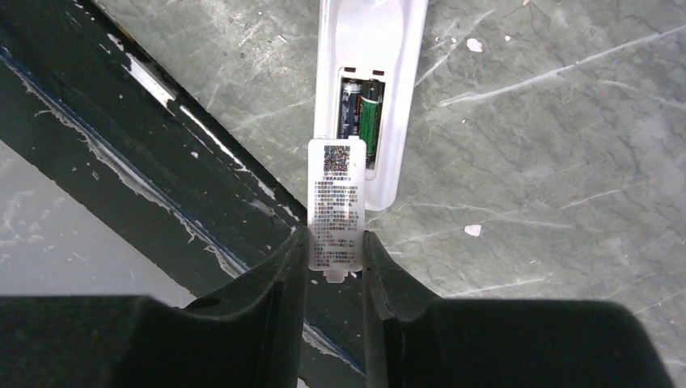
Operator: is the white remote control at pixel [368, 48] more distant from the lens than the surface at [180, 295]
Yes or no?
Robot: No.
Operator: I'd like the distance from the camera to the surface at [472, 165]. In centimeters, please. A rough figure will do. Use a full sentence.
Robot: The depth of the surface at [472, 165] is 20 centimeters.
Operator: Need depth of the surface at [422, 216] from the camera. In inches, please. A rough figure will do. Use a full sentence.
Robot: The range from the camera to the surface at [422, 216] is 9 inches.
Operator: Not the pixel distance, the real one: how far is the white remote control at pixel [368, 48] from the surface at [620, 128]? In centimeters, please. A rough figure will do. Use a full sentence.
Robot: Measured in 3D, the distance from the white remote control at pixel [368, 48] to the surface at [620, 128] is 14 centimeters.
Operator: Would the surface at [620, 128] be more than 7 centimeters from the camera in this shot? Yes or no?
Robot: Yes.
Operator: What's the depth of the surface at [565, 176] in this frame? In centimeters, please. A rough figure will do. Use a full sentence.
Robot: The range from the camera to the surface at [565, 176] is 19 centimeters.
